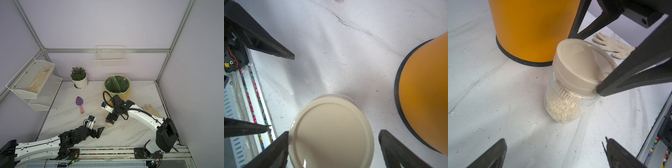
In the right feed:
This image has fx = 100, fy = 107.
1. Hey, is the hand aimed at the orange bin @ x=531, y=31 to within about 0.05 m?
no
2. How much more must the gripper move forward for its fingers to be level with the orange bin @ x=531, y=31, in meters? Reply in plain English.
0.185 m along the approach axis.
